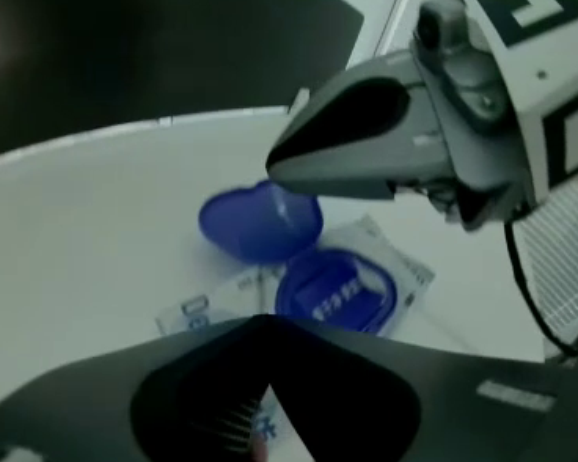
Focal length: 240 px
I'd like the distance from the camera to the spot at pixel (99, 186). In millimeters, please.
179
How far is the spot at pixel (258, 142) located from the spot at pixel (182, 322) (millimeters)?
259
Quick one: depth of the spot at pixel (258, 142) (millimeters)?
313
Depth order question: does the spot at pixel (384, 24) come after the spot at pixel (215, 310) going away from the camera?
yes
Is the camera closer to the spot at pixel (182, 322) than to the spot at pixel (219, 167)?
yes
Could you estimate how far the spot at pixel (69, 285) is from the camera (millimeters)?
123
